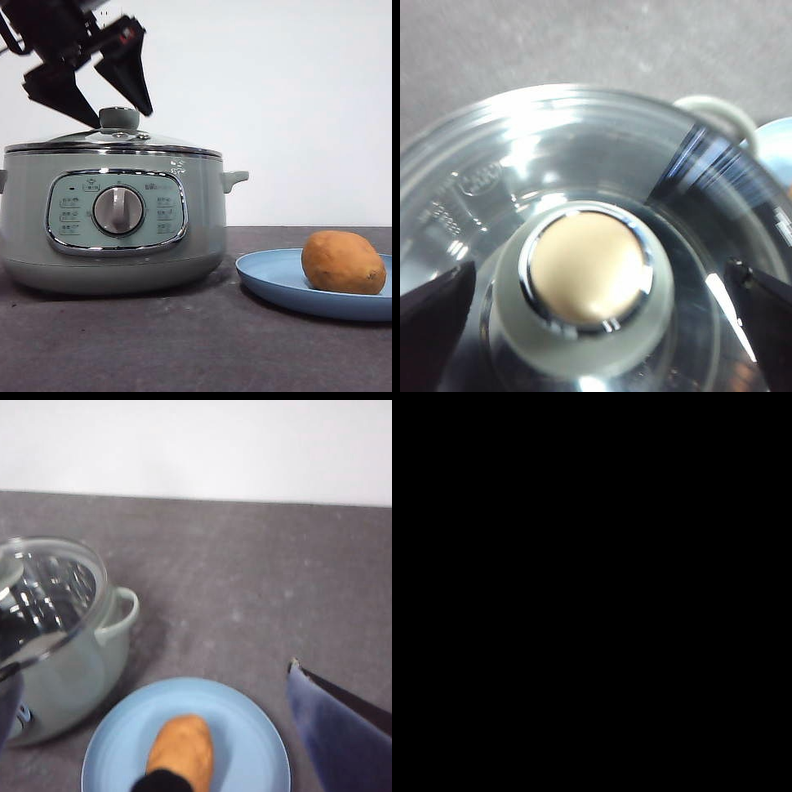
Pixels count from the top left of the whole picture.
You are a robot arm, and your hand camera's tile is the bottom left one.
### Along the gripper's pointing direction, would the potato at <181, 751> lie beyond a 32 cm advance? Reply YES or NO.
NO.

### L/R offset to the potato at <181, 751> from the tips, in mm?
23 to the right

